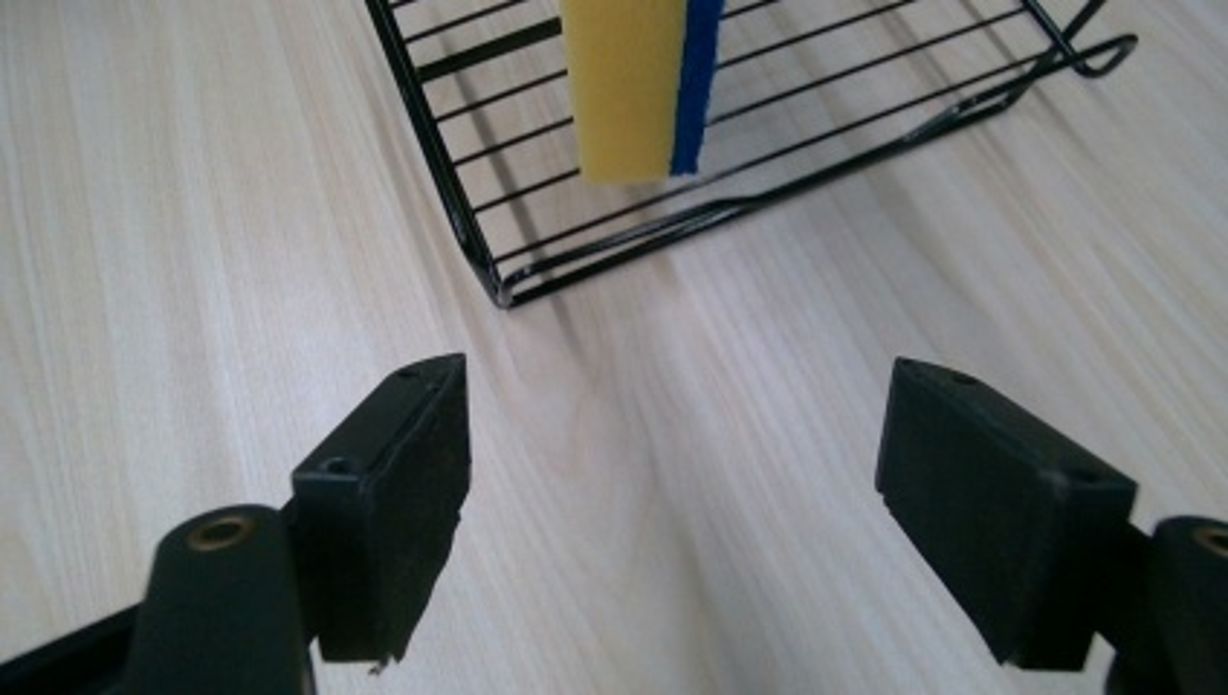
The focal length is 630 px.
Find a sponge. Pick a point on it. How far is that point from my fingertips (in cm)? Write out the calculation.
Where the fingertips would meet: pixel (662, 383), depth: about 11.2 cm
Sponge: pixel (641, 41), depth: about 13.0 cm
Ahead = object depth - fingertip depth = 13.0 - 11.2 = 1.8 cm
Right of the fingertips: about -0.3 cm
Down from the fingertips: about -7.0 cm
Straight-line distance = sqrt(ahead^2 + right^2 + down^2) = sqrt(1.8^2 + (-0.3)^2 + (-7.0)^2) = 7.2 cm
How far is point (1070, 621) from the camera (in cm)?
6.9
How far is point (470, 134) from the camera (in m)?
0.23
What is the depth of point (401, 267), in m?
0.22
